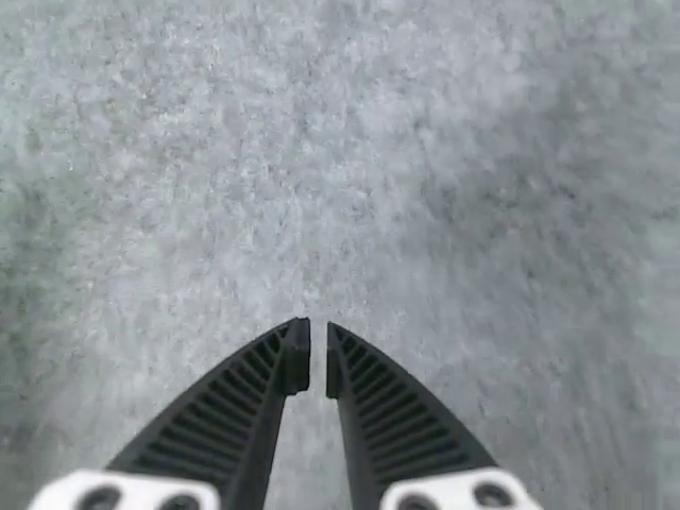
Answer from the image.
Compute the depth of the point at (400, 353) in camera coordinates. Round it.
0.21 metres
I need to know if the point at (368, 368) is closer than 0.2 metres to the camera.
yes
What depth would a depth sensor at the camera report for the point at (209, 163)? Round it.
0.23 metres
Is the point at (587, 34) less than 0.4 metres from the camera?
yes
